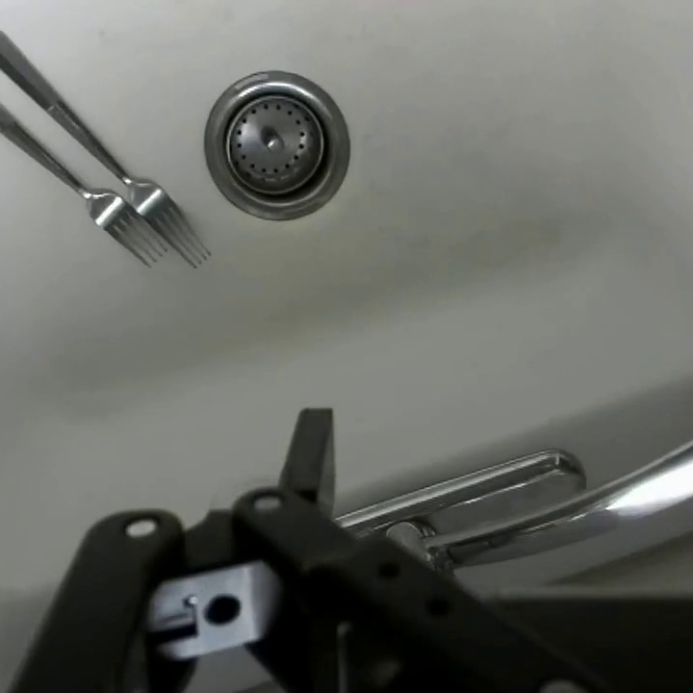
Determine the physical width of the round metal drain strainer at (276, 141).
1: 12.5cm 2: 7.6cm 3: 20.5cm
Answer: 2
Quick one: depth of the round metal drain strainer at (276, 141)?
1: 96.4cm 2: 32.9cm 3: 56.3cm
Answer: 3
